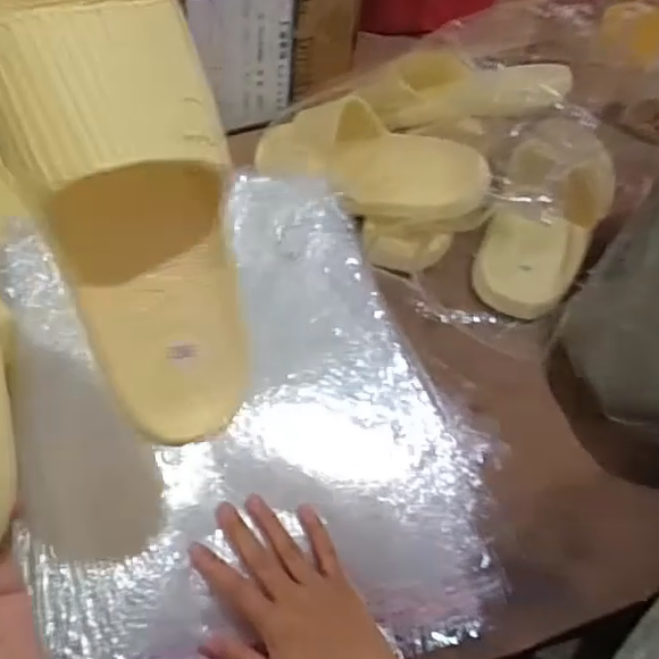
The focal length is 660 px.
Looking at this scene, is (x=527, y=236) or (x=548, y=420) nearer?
(x=548, y=420)

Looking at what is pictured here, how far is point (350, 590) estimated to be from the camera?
471 millimetres

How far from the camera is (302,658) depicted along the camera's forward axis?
1.424 feet

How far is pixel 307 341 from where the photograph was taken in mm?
549

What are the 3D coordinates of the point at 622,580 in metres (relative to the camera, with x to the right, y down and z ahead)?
(0.211, 0.190, 0.531)

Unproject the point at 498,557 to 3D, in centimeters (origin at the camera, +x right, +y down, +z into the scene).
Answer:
(11.9, 17.2, 51.3)

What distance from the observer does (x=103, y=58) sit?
265 millimetres

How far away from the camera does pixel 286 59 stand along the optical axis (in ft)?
2.335

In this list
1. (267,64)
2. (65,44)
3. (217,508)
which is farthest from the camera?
(267,64)

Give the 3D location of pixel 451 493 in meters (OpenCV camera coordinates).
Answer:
(0.085, 0.125, 0.512)

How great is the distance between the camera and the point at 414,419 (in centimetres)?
52.5

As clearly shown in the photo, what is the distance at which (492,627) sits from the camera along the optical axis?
493mm

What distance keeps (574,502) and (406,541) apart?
0.477 ft

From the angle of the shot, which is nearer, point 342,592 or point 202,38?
point 342,592

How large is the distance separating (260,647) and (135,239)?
29.2cm

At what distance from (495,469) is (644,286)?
0.175m

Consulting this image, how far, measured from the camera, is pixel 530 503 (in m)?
0.543

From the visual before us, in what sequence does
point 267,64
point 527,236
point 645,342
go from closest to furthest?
point 645,342
point 527,236
point 267,64

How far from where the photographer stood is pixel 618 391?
1.812 ft

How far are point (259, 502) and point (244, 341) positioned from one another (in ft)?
0.601

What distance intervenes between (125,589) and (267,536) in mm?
107

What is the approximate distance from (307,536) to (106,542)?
146 mm

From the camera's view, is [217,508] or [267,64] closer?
[217,508]
